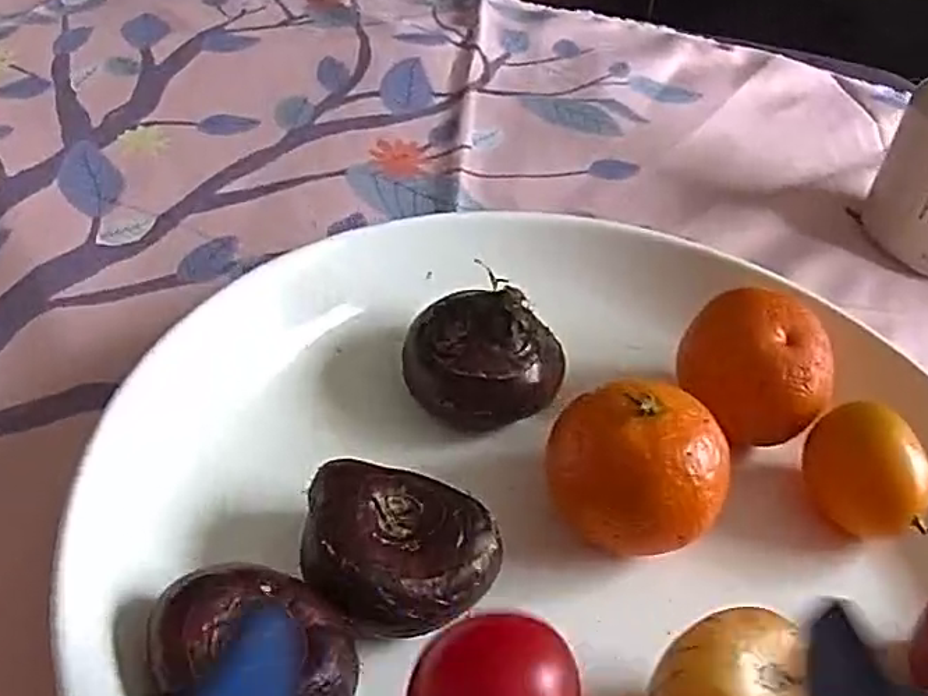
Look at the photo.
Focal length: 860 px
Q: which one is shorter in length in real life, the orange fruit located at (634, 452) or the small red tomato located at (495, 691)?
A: the small red tomato
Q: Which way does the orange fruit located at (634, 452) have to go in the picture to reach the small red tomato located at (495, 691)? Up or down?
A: down
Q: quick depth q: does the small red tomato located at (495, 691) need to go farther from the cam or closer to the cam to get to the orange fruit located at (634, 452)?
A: farther
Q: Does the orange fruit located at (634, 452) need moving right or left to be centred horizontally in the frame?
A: left
